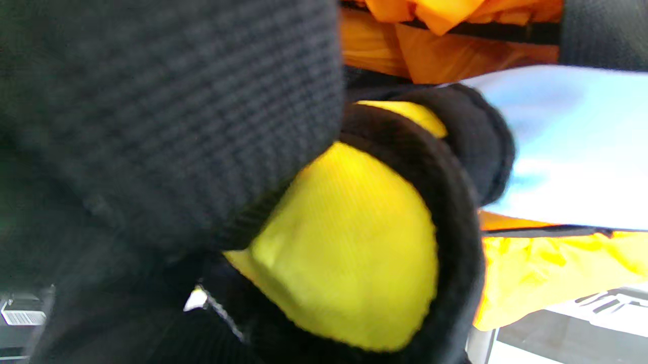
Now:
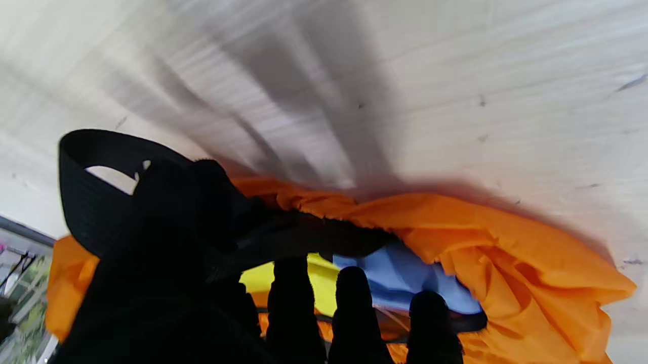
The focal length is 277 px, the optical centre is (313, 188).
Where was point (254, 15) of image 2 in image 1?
out of view
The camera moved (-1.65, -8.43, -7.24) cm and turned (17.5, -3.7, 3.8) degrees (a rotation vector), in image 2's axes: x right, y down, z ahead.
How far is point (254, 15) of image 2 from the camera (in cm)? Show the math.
Same point in image 1: out of view, so can't triangulate
Depth ~ 9.8 cm
